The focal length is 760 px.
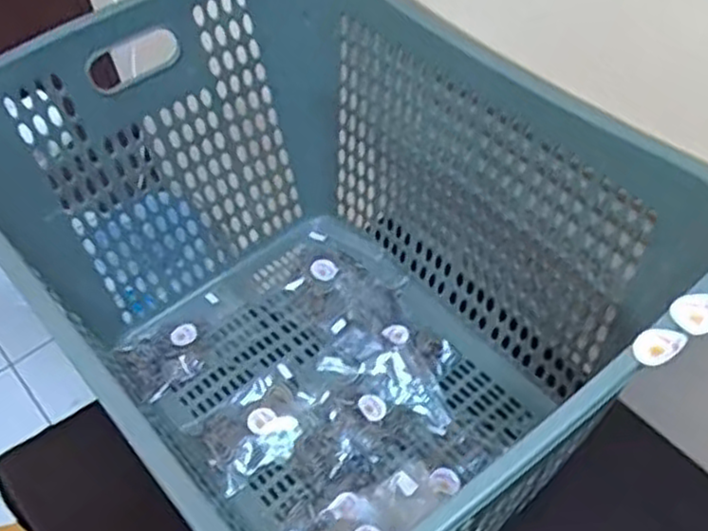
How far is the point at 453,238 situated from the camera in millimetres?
841

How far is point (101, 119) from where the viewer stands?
774 mm

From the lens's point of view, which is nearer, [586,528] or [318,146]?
[586,528]

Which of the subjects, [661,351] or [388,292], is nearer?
[661,351]

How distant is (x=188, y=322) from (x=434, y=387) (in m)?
0.298

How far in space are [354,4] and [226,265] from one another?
36.3 cm

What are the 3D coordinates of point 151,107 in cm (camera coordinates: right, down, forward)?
(-21.0, -16.3, 80.2)

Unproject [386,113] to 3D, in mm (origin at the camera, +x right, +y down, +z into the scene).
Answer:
(35, -162, 823)

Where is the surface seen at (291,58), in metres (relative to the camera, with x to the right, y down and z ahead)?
(-0.069, -0.229, 0.858)

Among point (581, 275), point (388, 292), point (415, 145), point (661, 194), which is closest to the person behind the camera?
point (661, 194)

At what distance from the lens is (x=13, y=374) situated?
190.3 cm

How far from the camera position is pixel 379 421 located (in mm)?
771

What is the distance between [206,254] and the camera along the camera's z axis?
3.093ft

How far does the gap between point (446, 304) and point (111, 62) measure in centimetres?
44.1

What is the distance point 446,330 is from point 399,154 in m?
0.204

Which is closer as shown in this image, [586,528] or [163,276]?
[586,528]

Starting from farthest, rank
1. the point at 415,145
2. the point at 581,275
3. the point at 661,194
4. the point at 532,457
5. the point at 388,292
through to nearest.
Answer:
1. the point at 388,292
2. the point at 415,145
3. the point at 581,275
4. the point at 661,194
5. the point at 532,457

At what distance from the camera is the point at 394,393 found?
2.609 feet

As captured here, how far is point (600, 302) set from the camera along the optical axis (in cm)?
68.8

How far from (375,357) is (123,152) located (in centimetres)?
34.1

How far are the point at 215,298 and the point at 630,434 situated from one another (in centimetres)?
48.9

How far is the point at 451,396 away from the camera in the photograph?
0.807m

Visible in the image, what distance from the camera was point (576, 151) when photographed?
0.634 metres
